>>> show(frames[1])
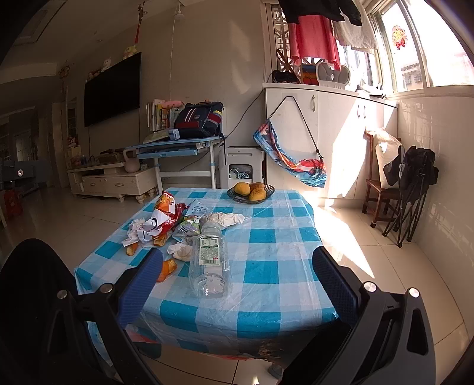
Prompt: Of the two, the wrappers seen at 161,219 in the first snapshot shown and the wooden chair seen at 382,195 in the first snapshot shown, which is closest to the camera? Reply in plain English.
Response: Should be the wrappers.

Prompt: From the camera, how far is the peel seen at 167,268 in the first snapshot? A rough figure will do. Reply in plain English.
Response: It's 274 mm away.

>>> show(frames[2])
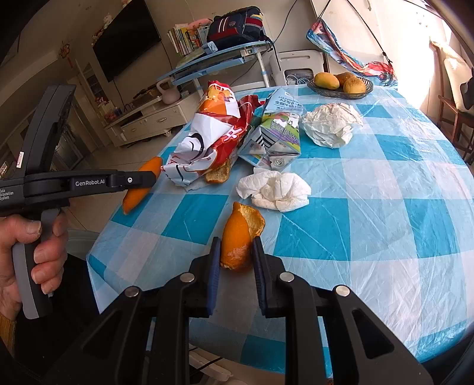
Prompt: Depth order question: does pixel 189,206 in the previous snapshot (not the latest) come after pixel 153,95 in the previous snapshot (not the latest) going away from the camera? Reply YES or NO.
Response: NO

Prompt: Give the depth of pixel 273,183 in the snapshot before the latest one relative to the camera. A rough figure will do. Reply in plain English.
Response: It's about 1464 mm away.

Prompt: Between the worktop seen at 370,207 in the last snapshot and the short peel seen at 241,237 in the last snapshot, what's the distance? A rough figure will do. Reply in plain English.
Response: I'd say 105 mm.

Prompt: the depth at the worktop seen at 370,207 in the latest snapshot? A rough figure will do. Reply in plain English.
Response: The depth is 118 mm.

